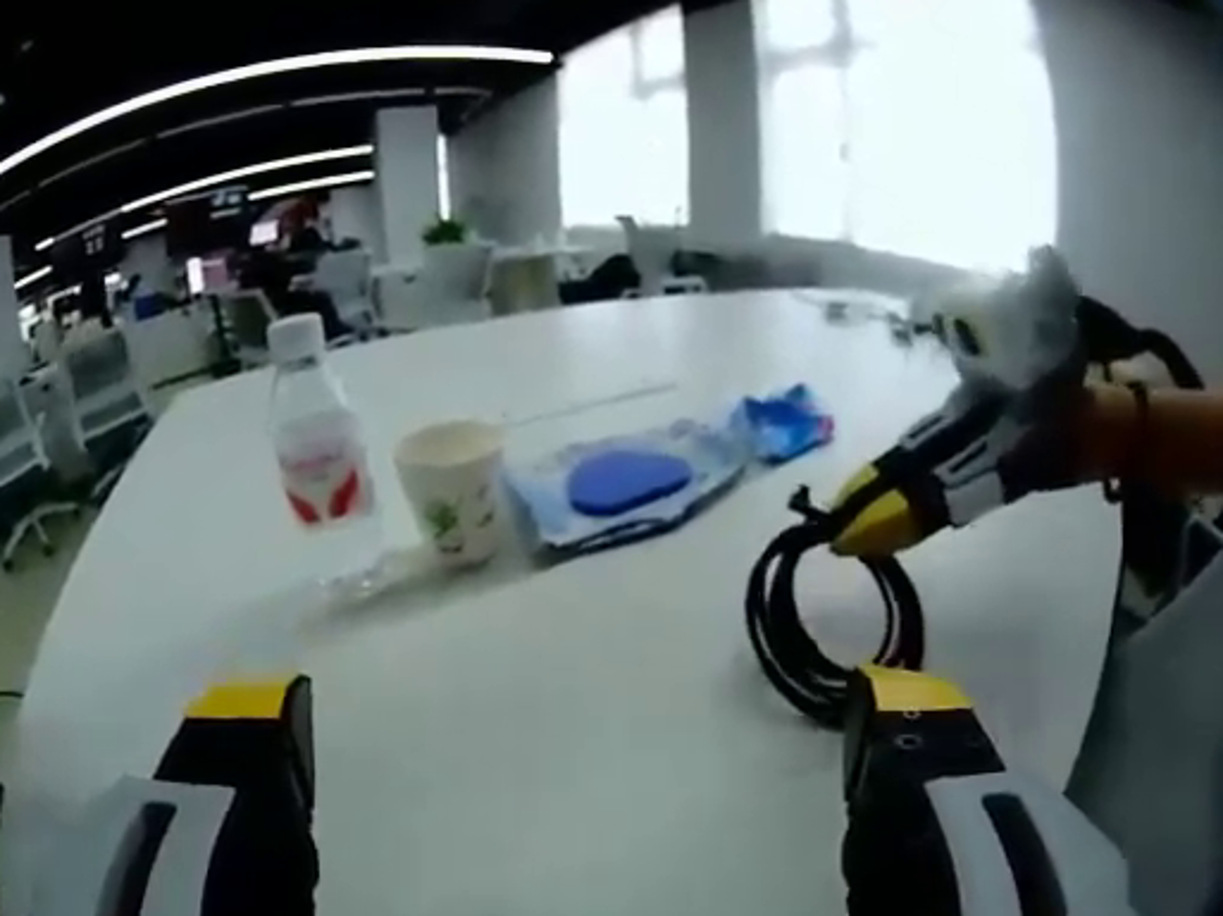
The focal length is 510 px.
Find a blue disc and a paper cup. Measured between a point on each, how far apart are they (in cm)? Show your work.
Blue disc: pixel (616, 483), depth: about 39.8 cm
Paper cup: pixel (451, 502), depth: about 30.1 cm
Difference across the image: about 11.0 cm
Depth difference = 39.8 - 30.1 = 9.7 cm
Distance = sqrt(difference across the image^2 + depth difference^2) = sqrt(11.0^2 + 9.7^2) = 14.7 cm
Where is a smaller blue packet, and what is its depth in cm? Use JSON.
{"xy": [785, 423], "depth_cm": 49.1}
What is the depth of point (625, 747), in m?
0.206
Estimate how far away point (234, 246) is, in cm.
251.3
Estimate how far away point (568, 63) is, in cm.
352.8
